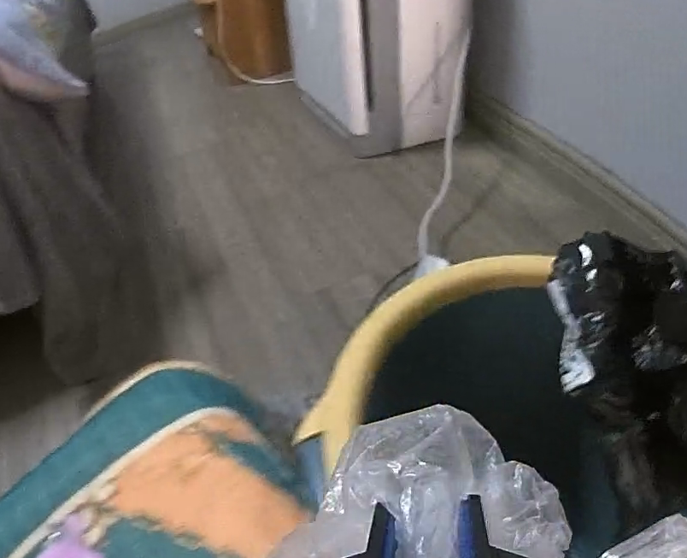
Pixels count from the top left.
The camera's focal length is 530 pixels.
- the spot at pixel (413, 104) depth (cm): 96
- further back: the spot at pixel (438, 162) or the spot at pixel (615, 226): spot at pixel (438, 162)
- camera-to-spot at pixel (607, 197) distance (cm): 76
- the spot at pixel (601, 318) distance from lens (cm): 17
- sensor-to-spot at pixel (428, 367) distance (cm): 31
- the spot at pixel (517, 24) range from camera (cm): 84
- the spot at pixel (438, 162) / the spot at pixel (428, 367) distance (cm): 71
